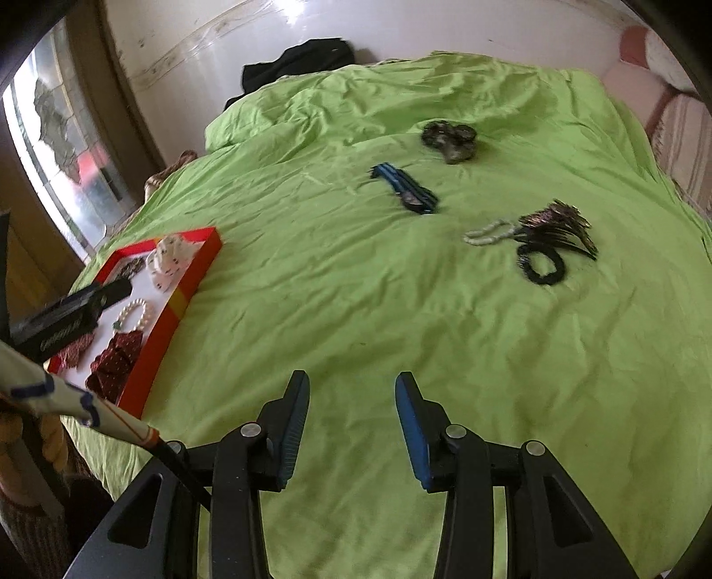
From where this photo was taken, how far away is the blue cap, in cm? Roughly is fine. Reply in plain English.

I don't see the blue cap anywhere in the frame.

Locate a spiky dark hair clip with one point.

(x=555, y=222)

Find a dark mottled scrunchie. Give the pixel, then the depth in cm.

(x=450, y=140), 35 cm

